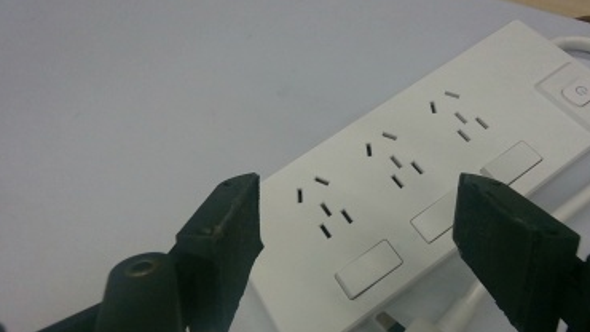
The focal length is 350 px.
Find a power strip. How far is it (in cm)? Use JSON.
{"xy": [514, 109], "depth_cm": 18.3}
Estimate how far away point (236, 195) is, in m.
0.086
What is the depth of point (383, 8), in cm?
26.1
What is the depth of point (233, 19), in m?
0.277
